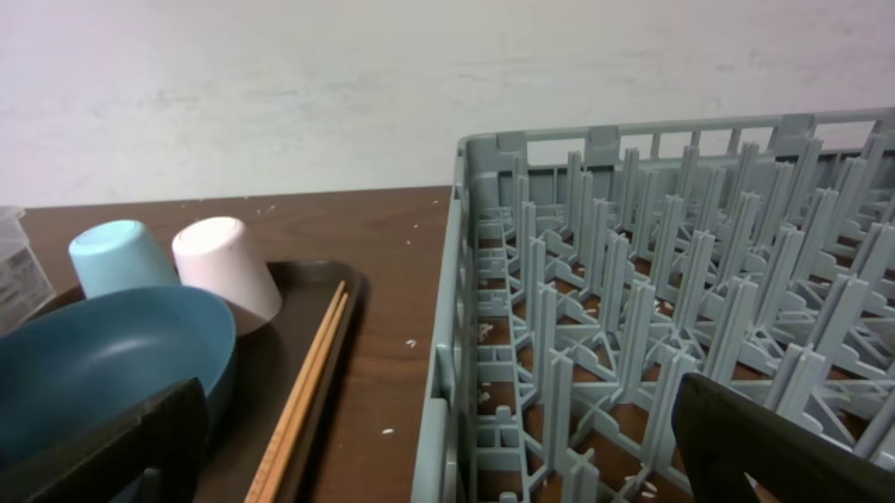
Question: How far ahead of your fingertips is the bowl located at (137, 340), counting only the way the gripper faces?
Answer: 22.4 cm.

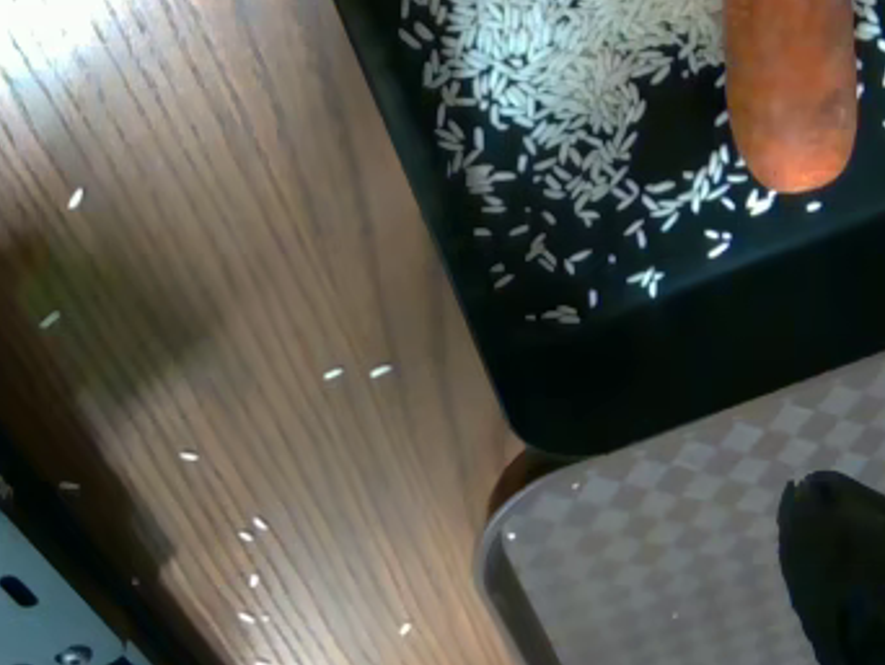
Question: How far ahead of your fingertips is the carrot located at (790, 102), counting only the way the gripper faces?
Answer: 11.5 cm.

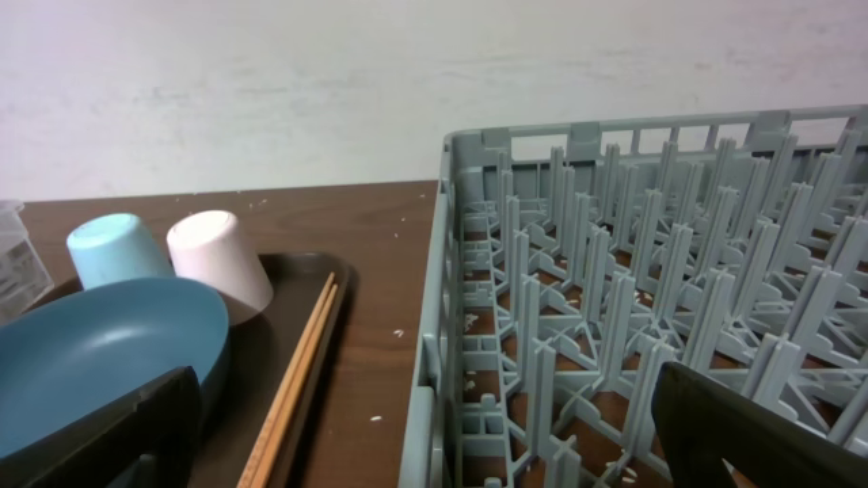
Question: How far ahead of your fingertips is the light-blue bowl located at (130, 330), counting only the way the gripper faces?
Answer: 22.3 cm.

